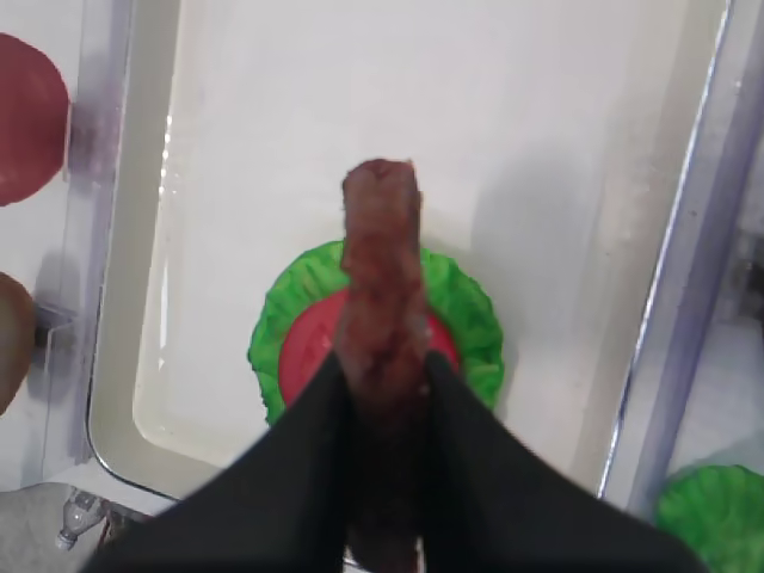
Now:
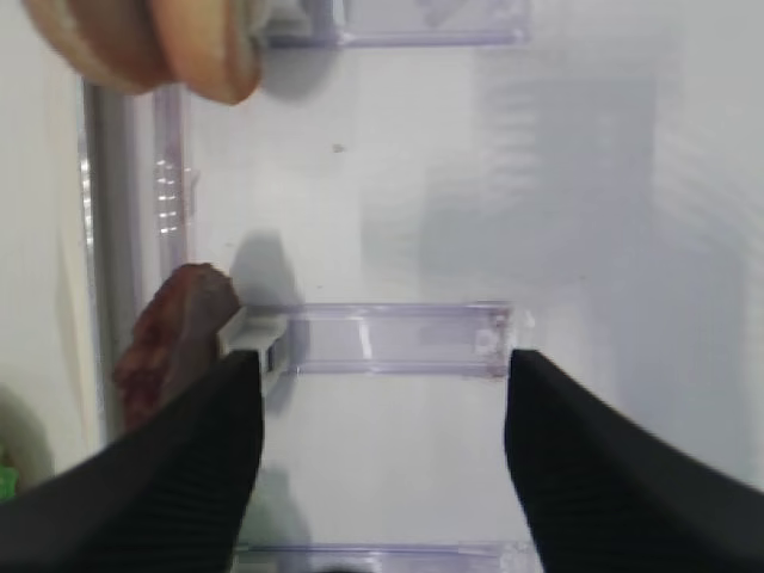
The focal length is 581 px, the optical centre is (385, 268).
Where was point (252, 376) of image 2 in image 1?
on the gripper
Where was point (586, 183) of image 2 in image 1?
out of view
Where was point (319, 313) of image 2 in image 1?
out of view
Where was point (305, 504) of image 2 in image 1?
out of view
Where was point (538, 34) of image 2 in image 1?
out of view
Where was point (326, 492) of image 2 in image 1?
out of view
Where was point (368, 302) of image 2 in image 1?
out of view
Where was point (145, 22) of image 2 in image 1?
out of view
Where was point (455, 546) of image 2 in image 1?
out of view
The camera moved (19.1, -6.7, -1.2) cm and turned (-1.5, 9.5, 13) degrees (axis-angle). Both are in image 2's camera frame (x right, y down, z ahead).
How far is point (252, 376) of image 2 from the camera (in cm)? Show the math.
In image 1: it moves with the camera, so can't triangulate
Depth ≈ 11.2 cm
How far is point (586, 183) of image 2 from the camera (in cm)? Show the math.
In image 1: out of view, so can't triangulate
Depth ≈ 25.7 cm
